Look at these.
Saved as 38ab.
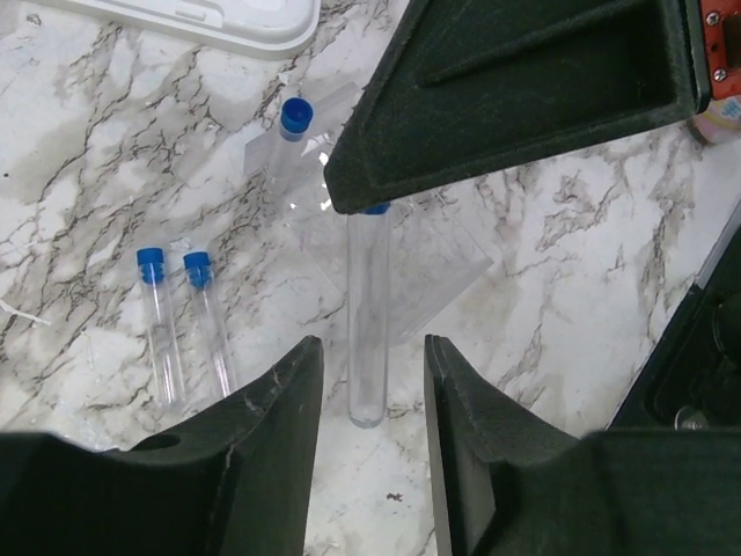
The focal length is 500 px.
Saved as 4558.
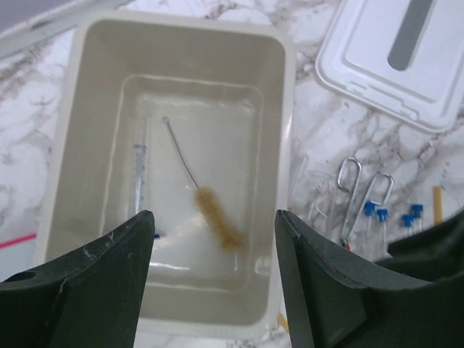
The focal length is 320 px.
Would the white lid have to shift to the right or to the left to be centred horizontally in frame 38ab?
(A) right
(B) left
A
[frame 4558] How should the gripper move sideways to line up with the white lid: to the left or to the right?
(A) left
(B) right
B
